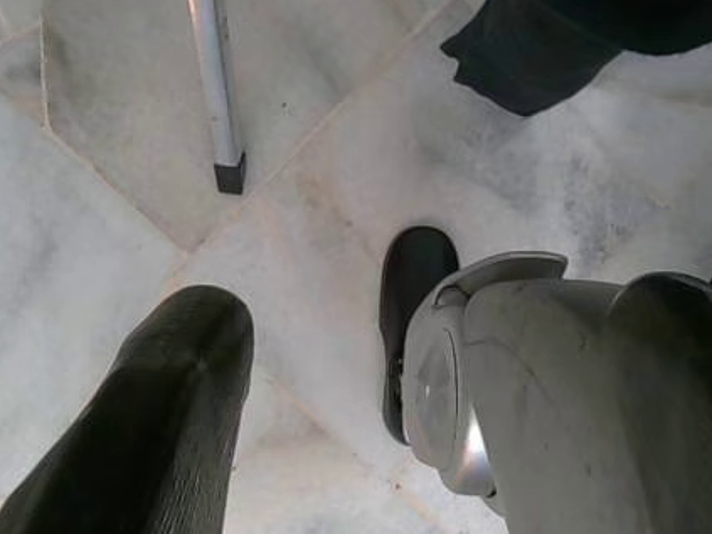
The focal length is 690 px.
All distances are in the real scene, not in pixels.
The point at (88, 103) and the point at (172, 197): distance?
roughly 106 millimeters
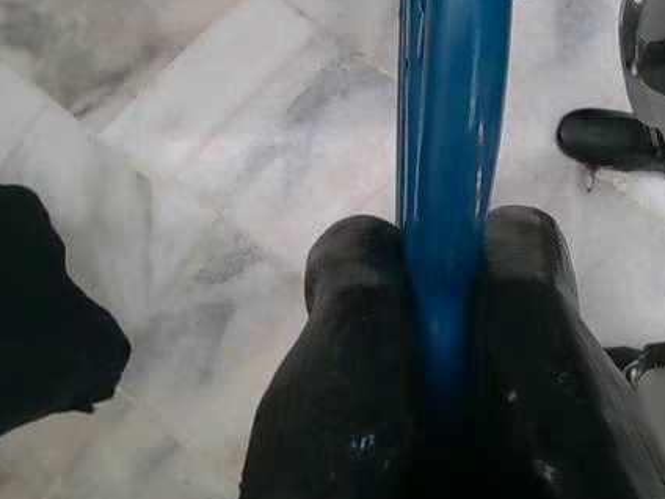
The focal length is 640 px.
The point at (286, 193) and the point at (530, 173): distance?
roughly 310 millimeters
